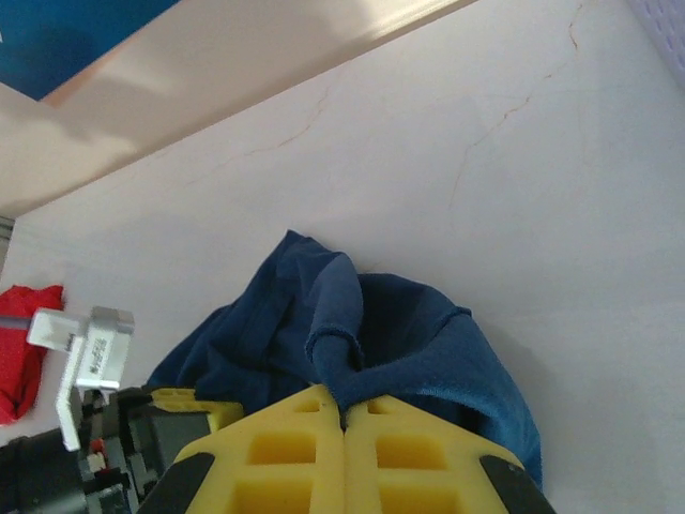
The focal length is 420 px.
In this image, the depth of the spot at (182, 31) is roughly 38.0 cm.
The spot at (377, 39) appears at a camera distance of 39.4 cm.
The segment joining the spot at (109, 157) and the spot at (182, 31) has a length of 26.5 cm.
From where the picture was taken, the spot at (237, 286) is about 40.2 cm away.
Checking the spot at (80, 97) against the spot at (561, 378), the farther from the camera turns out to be the spot at (80, 97).
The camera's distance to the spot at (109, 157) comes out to 57.0 cm.
